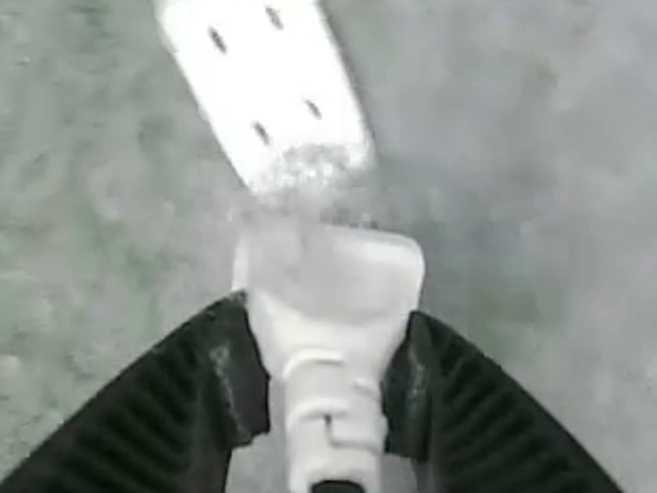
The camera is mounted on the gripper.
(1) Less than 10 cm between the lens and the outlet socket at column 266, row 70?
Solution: no
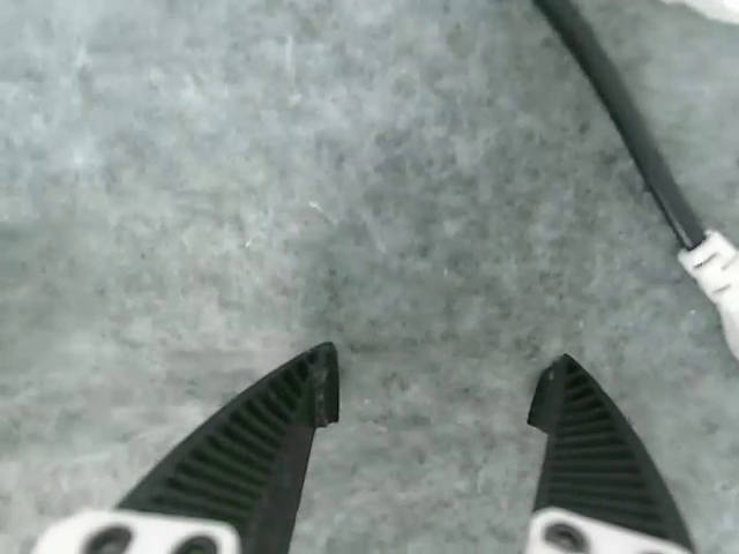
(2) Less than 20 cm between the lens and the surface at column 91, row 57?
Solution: yes
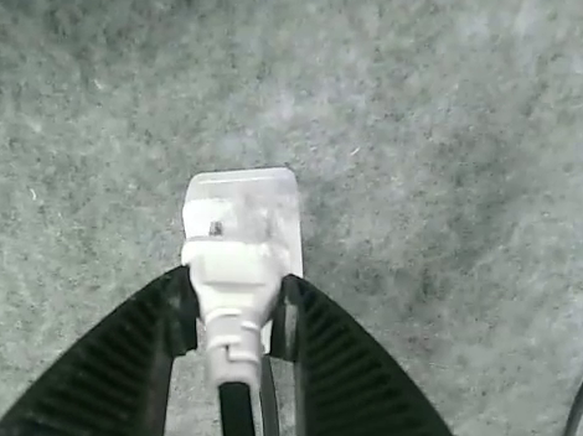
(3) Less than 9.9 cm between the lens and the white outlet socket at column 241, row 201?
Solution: no
